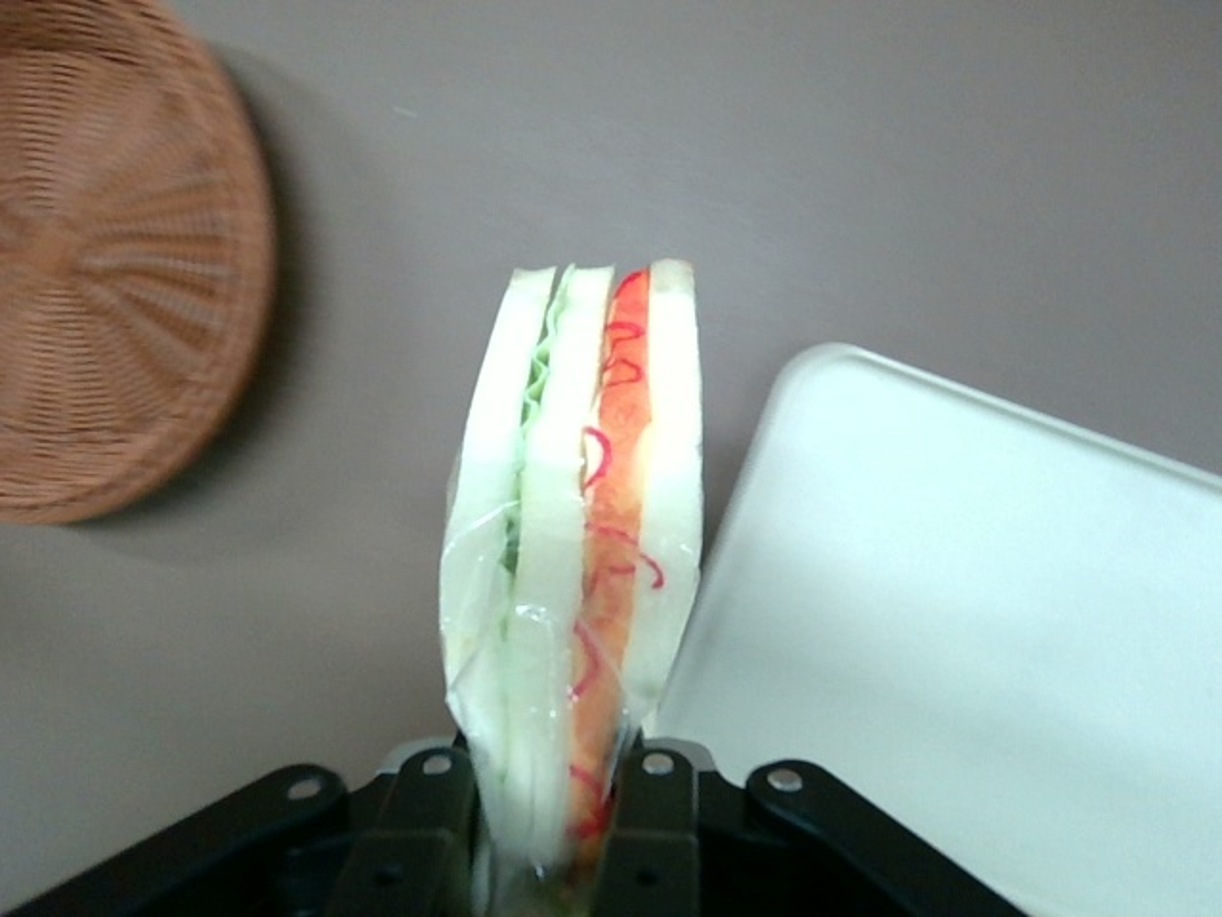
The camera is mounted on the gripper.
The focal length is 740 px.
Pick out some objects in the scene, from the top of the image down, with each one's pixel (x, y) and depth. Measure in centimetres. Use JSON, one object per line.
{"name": "brown wicker basket", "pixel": [136, 243], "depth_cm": 40.4}
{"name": "white tray", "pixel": [995, 621], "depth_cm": 39.8}

